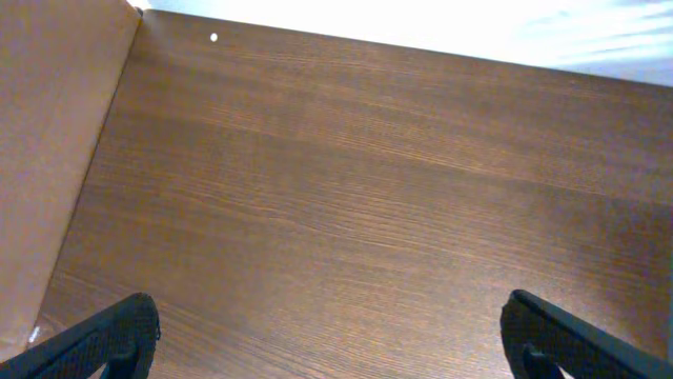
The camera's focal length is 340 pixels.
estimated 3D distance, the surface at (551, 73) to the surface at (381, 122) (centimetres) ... 22.0
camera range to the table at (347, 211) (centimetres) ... 39.4
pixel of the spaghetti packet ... spaghetti packet not visible
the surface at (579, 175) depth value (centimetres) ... 39.0
